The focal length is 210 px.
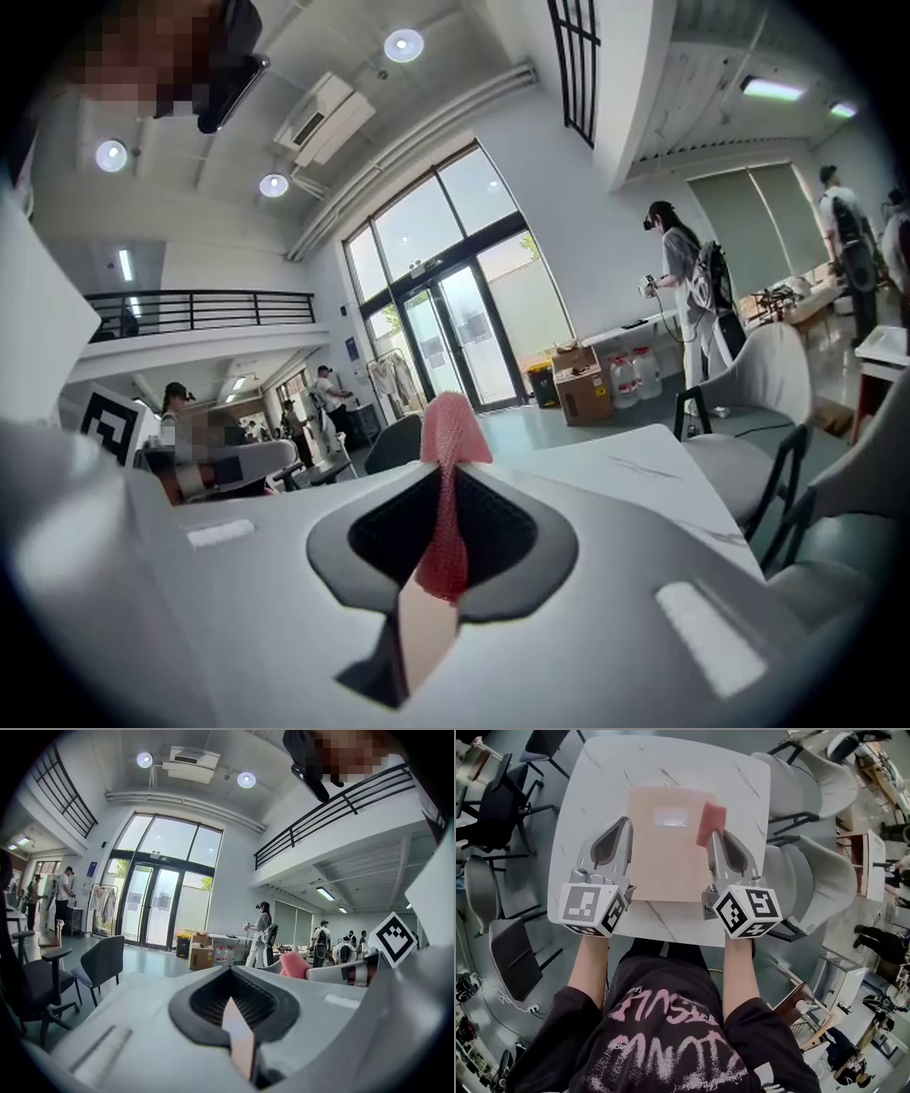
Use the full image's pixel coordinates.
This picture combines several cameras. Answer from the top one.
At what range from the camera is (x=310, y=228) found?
3.510m

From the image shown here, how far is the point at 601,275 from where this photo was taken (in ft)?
6.930

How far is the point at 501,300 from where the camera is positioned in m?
2.944

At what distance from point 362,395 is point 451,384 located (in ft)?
5.958

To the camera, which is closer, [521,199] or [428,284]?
[521,199]

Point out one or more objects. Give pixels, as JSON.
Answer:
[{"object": "cloth", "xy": [447, 484]}]

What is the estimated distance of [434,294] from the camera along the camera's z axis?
134.16 inches

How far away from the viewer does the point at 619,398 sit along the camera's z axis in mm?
1736

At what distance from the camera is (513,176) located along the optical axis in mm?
2346

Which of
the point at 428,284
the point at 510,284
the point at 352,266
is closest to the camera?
the point at 510,284

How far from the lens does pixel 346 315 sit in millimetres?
3917

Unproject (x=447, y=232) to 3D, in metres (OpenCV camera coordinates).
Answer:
(-0.057, -1.997, 3.126)

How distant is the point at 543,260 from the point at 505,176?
4.257 feet

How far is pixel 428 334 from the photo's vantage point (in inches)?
140.38

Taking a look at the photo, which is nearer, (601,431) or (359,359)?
(601,431)

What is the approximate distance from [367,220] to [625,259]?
14.438 ft

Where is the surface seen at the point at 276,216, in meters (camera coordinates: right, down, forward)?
(-3.950, -3.228, 3.566)

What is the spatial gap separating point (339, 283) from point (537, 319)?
12.131 feet
